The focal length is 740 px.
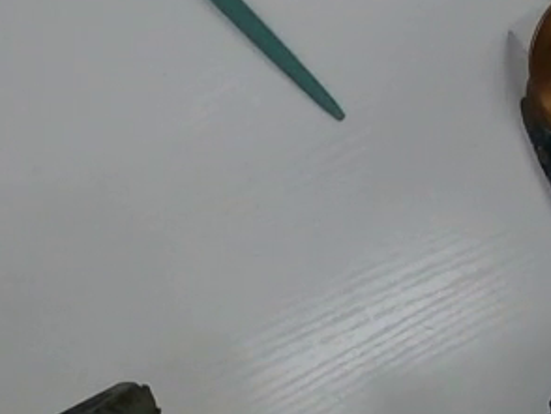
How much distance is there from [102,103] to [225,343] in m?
0.108

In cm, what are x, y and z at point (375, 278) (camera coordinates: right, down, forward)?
(3.6, 2.6, 26.4)

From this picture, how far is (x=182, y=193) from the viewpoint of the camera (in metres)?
0.293

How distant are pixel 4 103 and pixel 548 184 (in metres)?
0.219

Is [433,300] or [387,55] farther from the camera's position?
[387,55]

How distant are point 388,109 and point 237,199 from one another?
6.6cm

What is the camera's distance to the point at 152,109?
0.993 ft

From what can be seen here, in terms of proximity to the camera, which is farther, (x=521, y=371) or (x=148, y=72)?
(x=148, y=72)

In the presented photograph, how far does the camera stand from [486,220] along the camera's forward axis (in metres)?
0.255

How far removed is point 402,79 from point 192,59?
3.27 inches

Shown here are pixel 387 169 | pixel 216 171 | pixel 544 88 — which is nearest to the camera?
pixel 544 88

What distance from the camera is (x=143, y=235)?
295 millimetres

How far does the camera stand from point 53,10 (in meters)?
0.324

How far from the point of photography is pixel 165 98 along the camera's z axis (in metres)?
0.302

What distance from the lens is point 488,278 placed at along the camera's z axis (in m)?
0.251

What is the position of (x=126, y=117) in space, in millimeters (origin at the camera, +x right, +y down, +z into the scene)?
(-57, -34, 305)

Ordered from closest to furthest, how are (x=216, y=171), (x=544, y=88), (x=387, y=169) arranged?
1. (x=544, y=88)
2. (x=387, y=169)
3. (x=216, y=171)

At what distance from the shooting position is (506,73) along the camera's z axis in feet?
0.860

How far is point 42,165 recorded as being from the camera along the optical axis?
1.028ft

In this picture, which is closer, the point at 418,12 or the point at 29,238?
the point at 418,12

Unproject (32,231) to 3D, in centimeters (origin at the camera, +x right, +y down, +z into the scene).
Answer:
(-9.6, 1.1, 31.0)

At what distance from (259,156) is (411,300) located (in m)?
0.080

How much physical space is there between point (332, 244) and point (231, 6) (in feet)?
0.330
